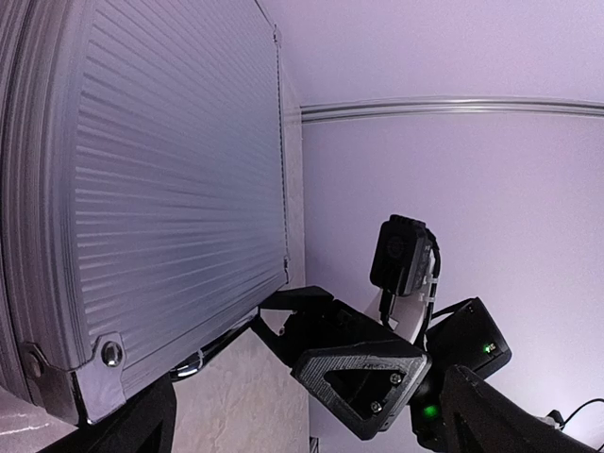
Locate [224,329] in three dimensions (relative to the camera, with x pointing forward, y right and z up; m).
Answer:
(0.132, -0.033, -0.043)

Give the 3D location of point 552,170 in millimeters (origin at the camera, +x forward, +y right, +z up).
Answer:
(625, 588, 134)

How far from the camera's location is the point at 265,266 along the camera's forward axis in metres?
0.193

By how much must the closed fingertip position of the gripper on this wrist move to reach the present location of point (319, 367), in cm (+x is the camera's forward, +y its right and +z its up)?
(6.1, 0.7, -1.8)

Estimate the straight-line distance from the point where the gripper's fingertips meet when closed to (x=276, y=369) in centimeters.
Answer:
33.0

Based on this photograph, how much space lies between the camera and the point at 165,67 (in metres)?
0.096

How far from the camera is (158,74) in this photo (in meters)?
0.091

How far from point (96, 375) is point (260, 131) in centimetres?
16.4

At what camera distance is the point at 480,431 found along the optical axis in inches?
2.63

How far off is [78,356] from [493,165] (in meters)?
0.783

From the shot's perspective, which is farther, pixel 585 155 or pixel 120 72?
pixel 585 155

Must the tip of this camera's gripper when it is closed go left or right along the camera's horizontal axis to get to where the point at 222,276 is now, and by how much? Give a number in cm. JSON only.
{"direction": "left", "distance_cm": 3.5}

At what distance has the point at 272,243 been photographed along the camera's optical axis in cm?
20.9

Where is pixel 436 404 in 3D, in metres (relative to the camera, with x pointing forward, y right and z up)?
(0.259, 0.122, -0.162)

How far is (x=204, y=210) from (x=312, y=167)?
2.050ft

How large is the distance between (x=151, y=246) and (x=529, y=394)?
0.830 m

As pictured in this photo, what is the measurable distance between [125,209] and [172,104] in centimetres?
4.4

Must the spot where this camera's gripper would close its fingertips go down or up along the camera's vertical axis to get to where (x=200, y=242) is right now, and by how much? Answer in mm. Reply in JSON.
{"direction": "up", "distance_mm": 45}

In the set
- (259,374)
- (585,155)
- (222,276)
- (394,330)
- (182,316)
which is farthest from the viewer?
(585,155)

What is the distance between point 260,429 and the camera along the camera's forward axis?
0.323 meters

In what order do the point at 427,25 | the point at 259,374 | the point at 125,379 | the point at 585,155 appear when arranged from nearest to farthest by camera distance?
the point at 125,379
the point at 259,374
the point at 427,25
the point at 585,155

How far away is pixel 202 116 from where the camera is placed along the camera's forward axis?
0.123 metres

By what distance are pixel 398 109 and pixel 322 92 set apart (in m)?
0.177

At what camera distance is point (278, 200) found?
23.0 centimetres

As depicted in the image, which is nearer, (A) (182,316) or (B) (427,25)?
(A) (182,316)

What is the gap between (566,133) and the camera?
626mm

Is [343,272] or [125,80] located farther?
[343,272]
